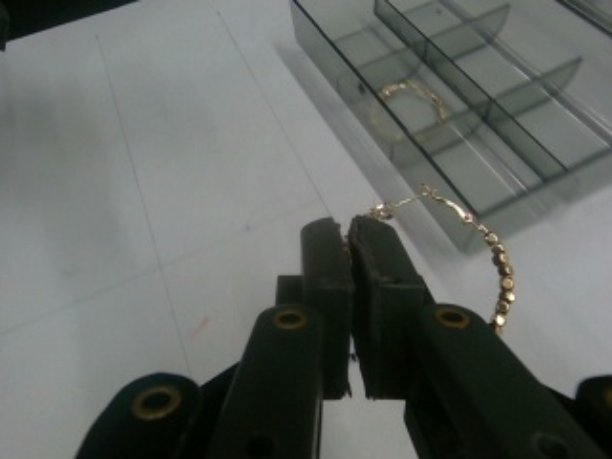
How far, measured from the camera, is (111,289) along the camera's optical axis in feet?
0.71

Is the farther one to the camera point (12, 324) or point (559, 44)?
point (559, 44)

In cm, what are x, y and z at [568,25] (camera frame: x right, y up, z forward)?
(17.4, 13.5, 27.3)

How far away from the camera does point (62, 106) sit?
0.29 m

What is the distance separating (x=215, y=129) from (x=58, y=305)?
0.440ft

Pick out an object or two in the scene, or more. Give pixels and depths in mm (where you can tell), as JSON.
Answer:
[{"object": "gold beaded hoop earring", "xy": [488, 257]}, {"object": "box", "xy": [515, 106], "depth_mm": 233}]

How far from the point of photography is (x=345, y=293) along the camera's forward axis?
0.244ft

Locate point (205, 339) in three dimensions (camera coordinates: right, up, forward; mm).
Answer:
(-48, -52, 197)

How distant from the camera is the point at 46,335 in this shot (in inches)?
8.15

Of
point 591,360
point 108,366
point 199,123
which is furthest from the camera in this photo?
point 199,123

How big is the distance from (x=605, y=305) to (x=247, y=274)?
0.17 meters

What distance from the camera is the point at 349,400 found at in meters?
0.18

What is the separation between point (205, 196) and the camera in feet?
0.78

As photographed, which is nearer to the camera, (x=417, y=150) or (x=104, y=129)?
(x=417, y=150)

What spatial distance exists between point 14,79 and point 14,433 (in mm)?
252

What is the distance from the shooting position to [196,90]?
0.927 feet

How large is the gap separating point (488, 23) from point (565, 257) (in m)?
0.15

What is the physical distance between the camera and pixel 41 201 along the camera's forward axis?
0.25 m
